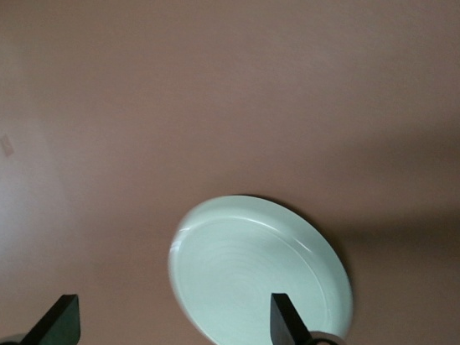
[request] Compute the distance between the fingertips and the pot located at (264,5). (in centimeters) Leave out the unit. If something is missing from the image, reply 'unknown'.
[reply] unknown
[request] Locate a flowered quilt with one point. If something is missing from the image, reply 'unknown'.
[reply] unknown
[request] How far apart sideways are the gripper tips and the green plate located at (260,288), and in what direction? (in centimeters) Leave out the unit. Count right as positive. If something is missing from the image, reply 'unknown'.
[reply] 7.0
